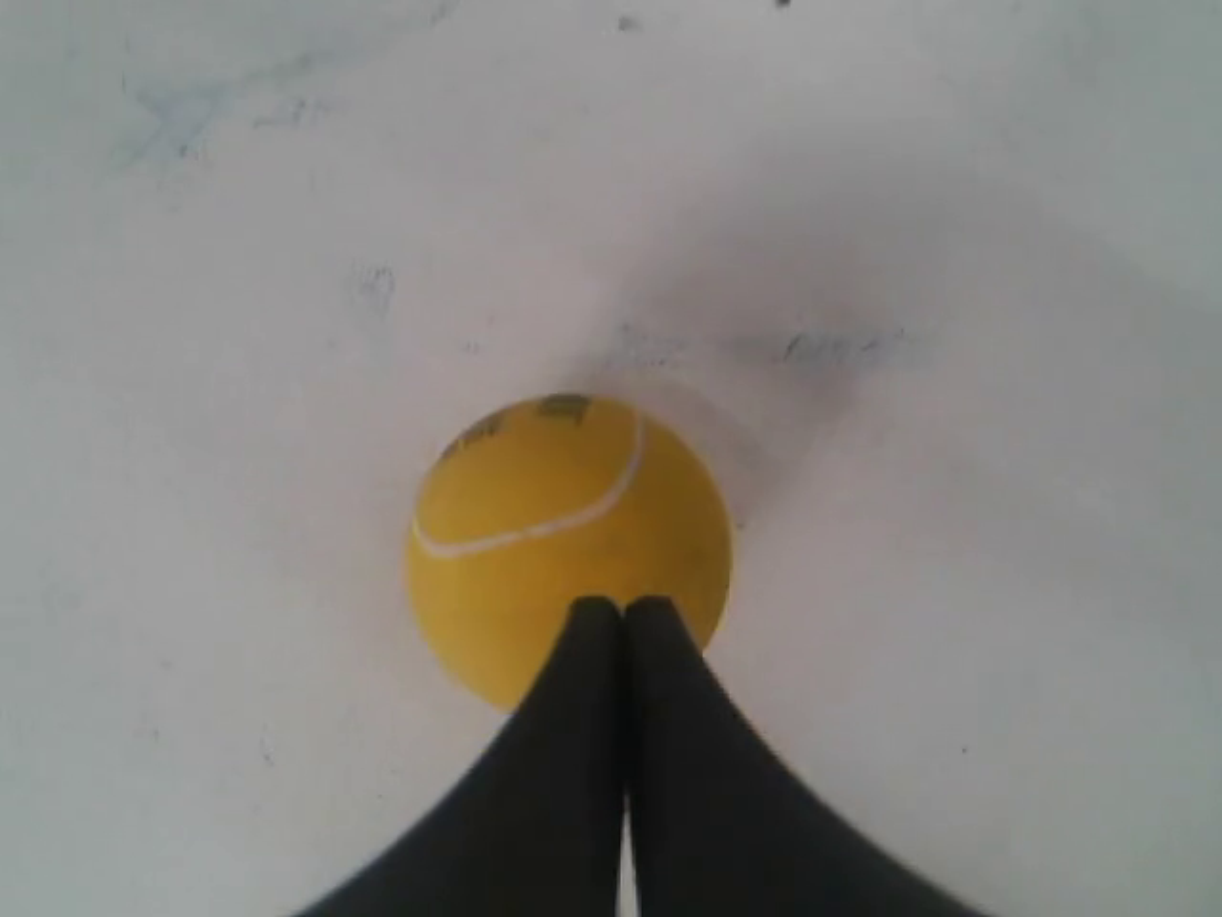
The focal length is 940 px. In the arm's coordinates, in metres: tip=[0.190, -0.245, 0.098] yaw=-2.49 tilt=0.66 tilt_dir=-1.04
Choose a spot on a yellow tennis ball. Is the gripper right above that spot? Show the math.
Yellow tennis ball: pixel (566, 497)
Where the gripper would land: (582, 680)
Gap right in the image ≈ -0.006 m
Gap up in the image ≈ 0.027 m
Image right, in the arm's axes = (cos(yaw), sin(yaw)) = (cos(-2.49), sin(-2.49)) = (-0.795, -0.606)
Image up, in the arm's axes = (-sin(yaw), cos(yaw)) = (0.606, -0.795)
Move = gap right * image right + gap up * image up = -0.006 * (-0.795, -0.606) + 0.027 * (0.606, -0.795) = (0.021, -0.018) m
Goal = tip + move = (0.190, -0.245) + (0.021, -0.018) = (0.211, -0.263) m
Distance to move = sqrt(0.021^2 + (-0.018)^2) = 0.028 m
Lined up (within 0.02 m)? 0.028 >= 0.02, so no
